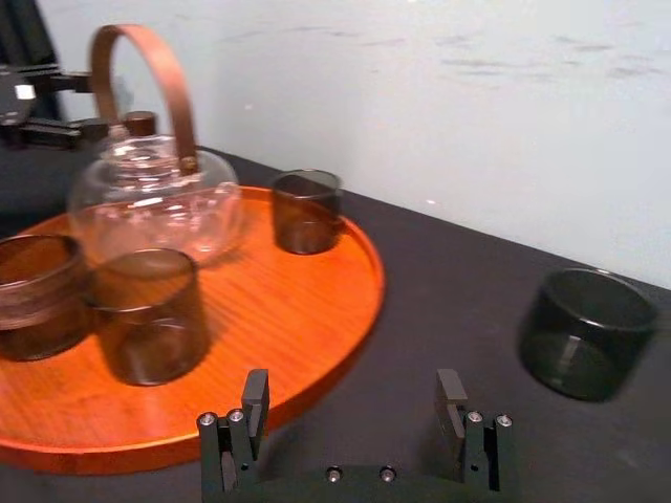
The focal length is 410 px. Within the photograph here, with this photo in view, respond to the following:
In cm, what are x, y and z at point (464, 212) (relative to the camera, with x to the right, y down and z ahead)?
(14.2, -5.1, 46.2)

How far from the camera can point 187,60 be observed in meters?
0.638

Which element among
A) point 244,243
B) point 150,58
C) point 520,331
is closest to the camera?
point 150,58

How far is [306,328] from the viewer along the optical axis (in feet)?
0.984

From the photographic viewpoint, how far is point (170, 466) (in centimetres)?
20.9

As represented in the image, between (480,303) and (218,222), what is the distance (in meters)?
0.224

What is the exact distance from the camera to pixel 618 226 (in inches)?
14.88

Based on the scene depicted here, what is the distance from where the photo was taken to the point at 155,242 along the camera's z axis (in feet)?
1.059

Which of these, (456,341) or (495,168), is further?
(495,168)

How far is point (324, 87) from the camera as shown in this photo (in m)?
0.507

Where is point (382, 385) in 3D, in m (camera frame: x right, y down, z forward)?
(0.028, 0.080, 0.259)

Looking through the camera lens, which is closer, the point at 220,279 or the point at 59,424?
the point at 59,424

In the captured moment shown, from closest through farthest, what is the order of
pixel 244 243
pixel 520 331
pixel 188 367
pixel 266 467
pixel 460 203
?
1. pixel 266 467
2. pixel 188 367
3. pixel 520 331
4. pixel 244 243
5. pixel 460 203

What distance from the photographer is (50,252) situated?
0.956ft

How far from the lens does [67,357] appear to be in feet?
0.876

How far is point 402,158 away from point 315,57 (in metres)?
0.164

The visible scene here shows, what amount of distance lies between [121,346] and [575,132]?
1.306ft

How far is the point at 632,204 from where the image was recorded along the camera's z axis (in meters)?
0.365

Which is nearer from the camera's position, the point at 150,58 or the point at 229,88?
the point at 150,58

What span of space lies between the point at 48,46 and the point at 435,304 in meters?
1.007

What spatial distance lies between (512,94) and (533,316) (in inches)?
8.99

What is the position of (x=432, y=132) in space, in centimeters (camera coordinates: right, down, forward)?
(10.3, -13.6, 44.8)

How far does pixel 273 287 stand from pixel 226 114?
0.397 meters
